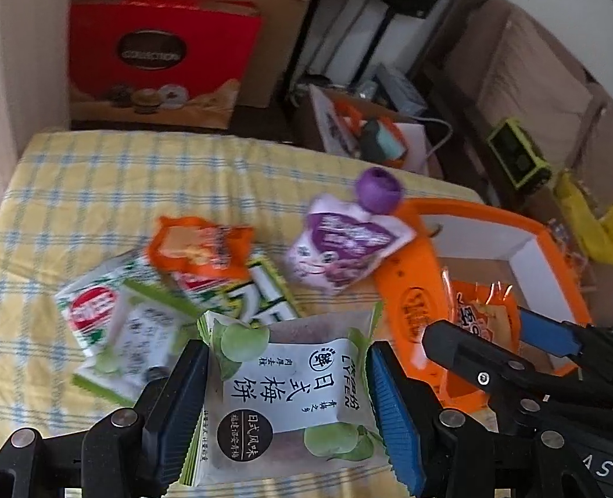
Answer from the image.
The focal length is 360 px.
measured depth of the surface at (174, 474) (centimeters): 6.6
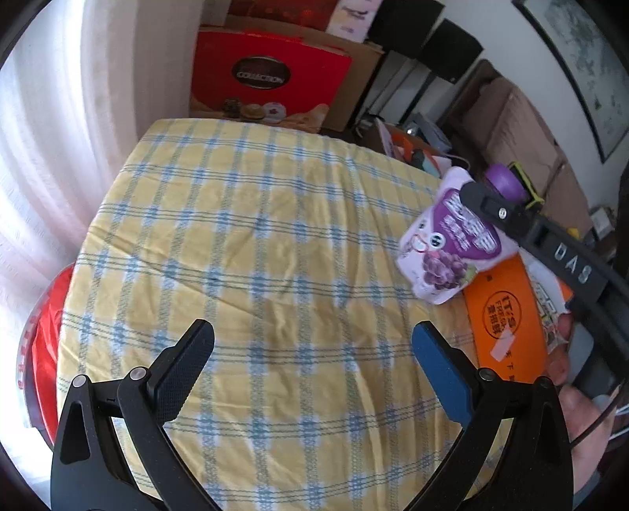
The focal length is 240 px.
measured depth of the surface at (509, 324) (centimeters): 15.1
